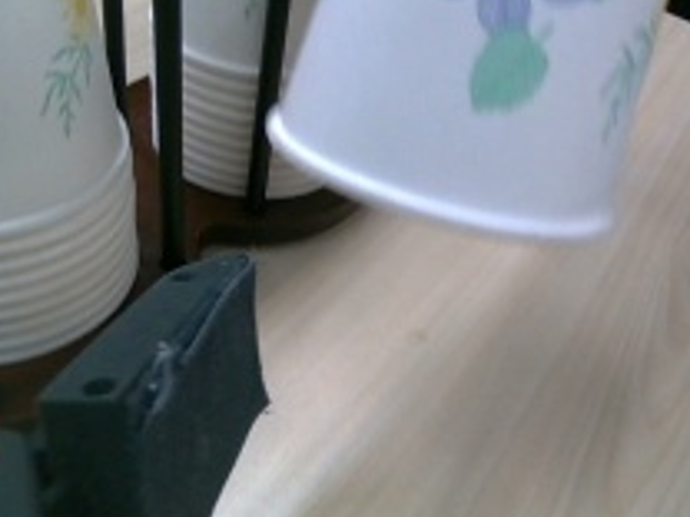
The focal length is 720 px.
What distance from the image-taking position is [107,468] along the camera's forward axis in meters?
0.068

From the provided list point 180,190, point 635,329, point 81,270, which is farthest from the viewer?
point 635,329

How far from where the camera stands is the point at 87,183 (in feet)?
0.596

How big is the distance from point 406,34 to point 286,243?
15.6 cm

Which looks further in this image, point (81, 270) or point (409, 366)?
point (409, 366)

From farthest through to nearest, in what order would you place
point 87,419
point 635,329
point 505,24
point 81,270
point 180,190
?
point 635,329, point 180,190, point 81,270, point 505,24, point 87,419

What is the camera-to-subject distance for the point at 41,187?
0.171m

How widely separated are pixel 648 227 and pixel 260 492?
20.9 cm

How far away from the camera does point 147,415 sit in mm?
69

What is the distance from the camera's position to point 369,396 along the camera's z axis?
220 millimetres

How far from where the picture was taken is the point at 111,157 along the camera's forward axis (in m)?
0.188

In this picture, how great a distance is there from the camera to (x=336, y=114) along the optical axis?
0.120 metres

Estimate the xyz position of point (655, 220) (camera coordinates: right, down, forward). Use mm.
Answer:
(142, -17, 313)

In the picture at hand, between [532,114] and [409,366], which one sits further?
[409,366]

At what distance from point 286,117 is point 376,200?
0.024m

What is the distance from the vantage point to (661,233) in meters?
0.307

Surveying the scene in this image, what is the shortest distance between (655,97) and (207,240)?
294 millimetres

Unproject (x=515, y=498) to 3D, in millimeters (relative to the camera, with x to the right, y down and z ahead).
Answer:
(49, 69, 201)

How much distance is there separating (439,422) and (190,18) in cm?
14.3

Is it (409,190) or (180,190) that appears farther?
(180,190)

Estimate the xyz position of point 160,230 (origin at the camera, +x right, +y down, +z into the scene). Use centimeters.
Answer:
(-5.4, -0.9, 22.3)

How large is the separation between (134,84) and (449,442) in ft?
0.626

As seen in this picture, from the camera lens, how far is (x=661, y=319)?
10.43 inches
